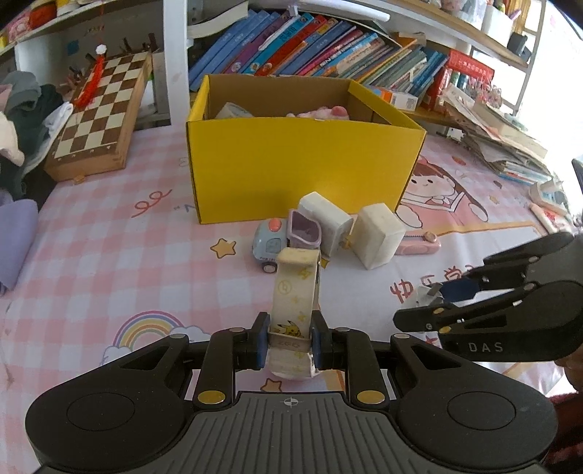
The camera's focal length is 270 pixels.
Measured point to point, pixel (172,313) and the watch @ (296,292) are 13.2 centimeters apart.
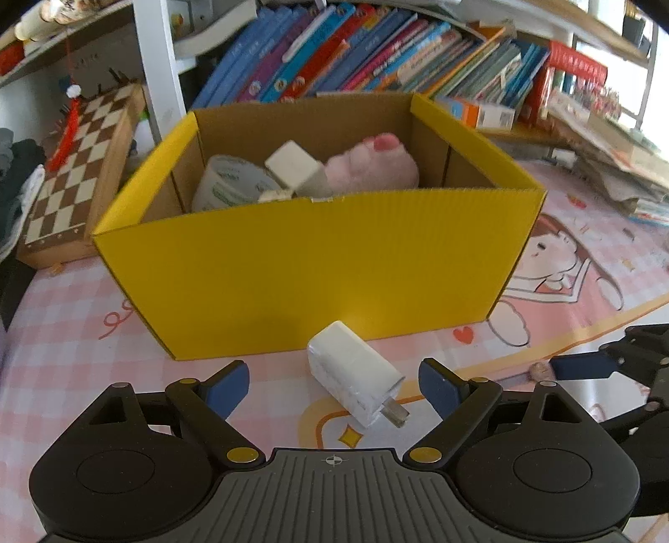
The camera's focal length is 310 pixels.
Measured point to point, the white charger @ (356,374) and pixel (146,312) are 12.6 centimeters apart.
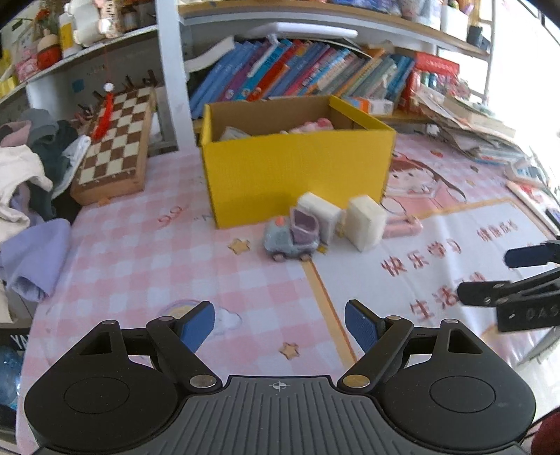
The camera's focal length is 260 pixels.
Measured point to point, the yellow box @ (298,175) and the pink mat @ (140,245) are 22.3 centimeters apart.
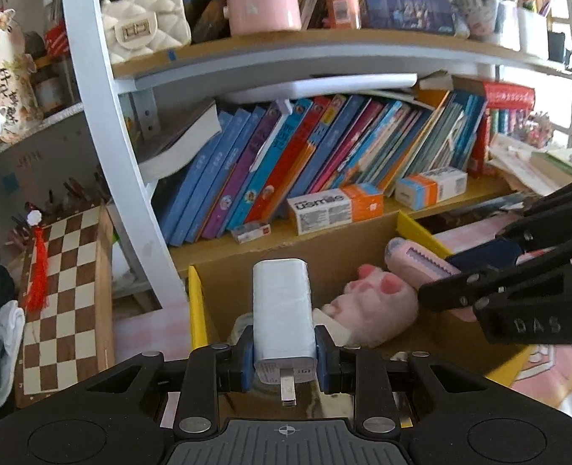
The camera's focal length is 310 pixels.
Measured point to point, pixel (34,211) and the pink plush paw @ (376,303) are 44.1 centimeters apart.
